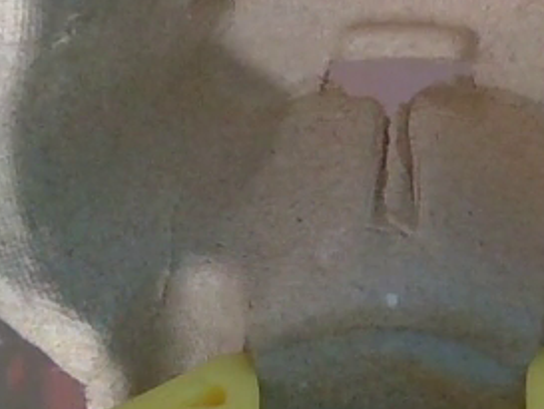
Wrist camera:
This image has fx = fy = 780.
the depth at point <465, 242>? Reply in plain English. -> Close to 92mm.
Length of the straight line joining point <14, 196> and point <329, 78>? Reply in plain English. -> Approximately 44mm.
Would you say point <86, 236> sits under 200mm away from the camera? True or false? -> True.
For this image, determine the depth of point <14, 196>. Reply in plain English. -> I'd estimate 83mm.
